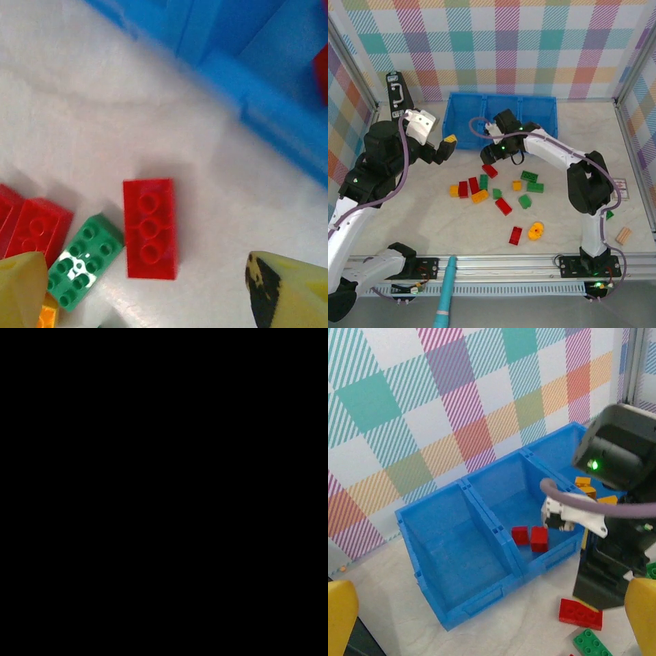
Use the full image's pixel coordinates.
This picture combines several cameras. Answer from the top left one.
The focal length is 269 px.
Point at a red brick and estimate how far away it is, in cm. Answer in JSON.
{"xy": [150, 228], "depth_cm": 17.5}
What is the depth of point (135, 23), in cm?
14.8
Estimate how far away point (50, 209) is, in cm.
19.5
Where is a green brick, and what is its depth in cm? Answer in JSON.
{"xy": [85, 260], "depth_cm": 18.6}
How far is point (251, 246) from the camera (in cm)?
17.6
